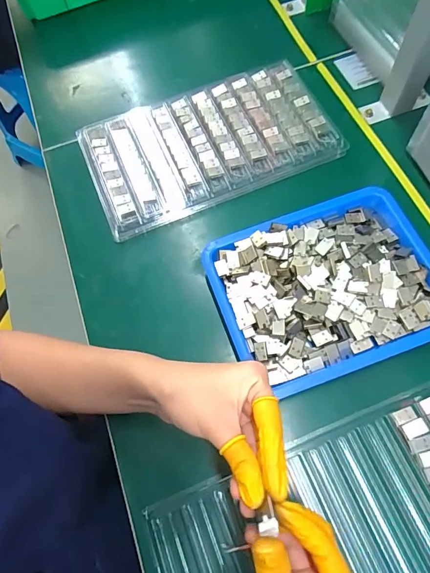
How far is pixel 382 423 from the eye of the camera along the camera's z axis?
347mm

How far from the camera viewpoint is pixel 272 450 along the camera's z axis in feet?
0.790

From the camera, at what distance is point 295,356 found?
1.196ft

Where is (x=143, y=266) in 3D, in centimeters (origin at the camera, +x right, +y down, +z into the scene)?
(-7.9, -2.3, 43.0)

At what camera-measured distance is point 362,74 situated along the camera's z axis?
524mm

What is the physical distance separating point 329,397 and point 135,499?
20.1 cm

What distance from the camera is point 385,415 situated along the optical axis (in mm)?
349

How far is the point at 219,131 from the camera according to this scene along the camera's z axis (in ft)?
1.566

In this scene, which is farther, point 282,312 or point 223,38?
point 223,38

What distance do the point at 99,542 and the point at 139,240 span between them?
0.291 meters

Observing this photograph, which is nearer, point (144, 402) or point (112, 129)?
point (144, 402)

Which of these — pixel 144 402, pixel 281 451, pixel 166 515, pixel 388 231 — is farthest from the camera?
pixel 388 231

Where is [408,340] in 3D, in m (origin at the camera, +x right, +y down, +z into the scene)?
(0.179, 0.050, 0.356)

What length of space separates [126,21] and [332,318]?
0.606 meters

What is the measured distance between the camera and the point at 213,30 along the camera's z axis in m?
0.635

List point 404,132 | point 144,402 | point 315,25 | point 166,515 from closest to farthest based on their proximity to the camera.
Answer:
point 144,402 < point 166,515 < point 404,132 < point 315,25

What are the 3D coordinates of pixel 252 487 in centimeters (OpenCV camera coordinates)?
(2.3, 12.3, 23.6)

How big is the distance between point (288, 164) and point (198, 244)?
5.77 inches

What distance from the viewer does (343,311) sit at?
1.233ft

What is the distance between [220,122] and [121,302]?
25.5 centimetres

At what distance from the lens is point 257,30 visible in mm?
622

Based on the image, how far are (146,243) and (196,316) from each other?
0.103m

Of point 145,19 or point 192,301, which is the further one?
point 145,19
